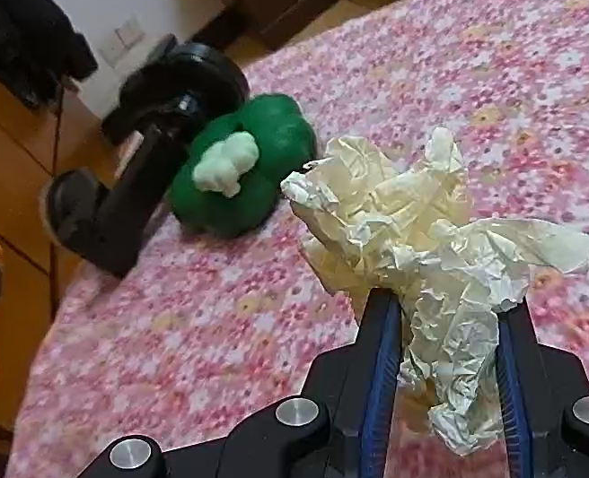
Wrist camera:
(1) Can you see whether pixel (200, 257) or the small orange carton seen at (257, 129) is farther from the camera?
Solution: small orange carton not visible
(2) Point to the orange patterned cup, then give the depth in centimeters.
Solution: no orange patterned cup in view
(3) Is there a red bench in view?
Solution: no
(4) the depth at the cream crumpled paper seen at (435, 258)?
Solution: about 10.2 cm
(5) Tell me the distance from the viewpoint to pixel (17, 5).
Solution: about 124.1 cm
(6) please estimate depth for pixel (322, 134)
Solution: about 30.6 cm
